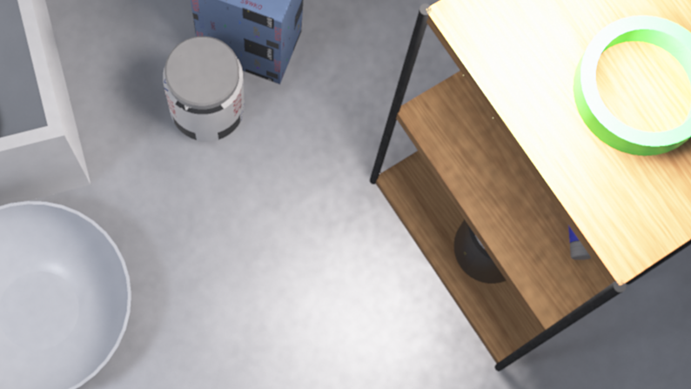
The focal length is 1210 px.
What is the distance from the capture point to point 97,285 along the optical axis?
4.064 ft

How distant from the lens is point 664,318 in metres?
1.278

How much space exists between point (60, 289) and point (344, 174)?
31.8 cm

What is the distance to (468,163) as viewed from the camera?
1.064 meters

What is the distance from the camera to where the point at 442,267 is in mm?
1263

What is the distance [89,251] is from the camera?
123.6 cm

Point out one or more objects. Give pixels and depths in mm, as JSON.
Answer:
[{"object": "bowl", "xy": [43, 301], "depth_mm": 1239}, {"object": "box", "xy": [251, 15], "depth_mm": 1163}, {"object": "jar", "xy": [204, 88], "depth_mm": 1192}]

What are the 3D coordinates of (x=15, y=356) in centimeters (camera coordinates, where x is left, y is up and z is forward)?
(33.1, -16.2, 122.2)

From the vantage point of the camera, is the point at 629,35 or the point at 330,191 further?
the point at 330,191

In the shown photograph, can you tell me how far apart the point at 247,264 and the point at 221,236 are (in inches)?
1.60

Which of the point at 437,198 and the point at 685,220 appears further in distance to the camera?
the point at 437,198

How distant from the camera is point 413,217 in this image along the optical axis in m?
1.275

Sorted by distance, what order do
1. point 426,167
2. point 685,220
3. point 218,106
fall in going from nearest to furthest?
point 685,220
point 218,106
point 426,167

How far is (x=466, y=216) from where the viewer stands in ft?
3.461

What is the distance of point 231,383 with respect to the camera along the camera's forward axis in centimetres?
123.3

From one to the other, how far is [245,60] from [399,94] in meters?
0.309

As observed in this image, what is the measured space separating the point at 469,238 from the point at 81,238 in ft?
1.289

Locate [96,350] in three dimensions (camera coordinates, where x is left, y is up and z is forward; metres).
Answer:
(0.248, -0.155, 1.212)
